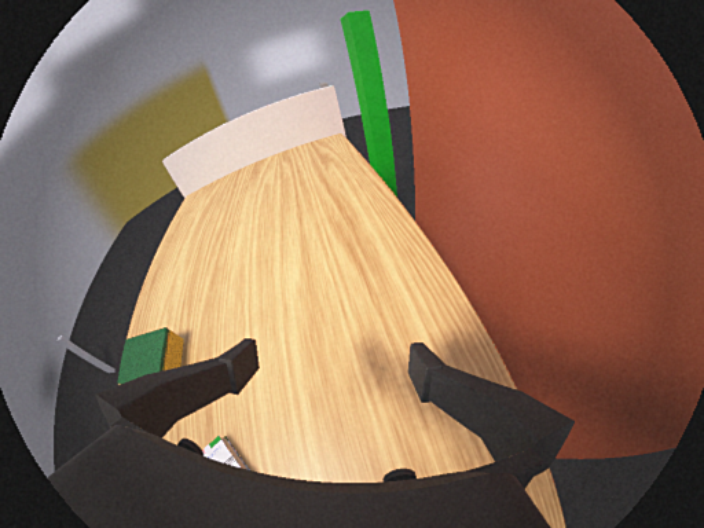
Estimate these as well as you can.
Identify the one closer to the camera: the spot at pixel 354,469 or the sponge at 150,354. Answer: spot at pixel 354,469
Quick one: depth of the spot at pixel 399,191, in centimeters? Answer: 177.8
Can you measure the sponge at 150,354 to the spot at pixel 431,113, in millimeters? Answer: 761
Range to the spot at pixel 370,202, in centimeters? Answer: 34.3
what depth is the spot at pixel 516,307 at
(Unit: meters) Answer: 0.439
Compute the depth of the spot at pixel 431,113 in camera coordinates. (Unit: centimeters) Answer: 50.9
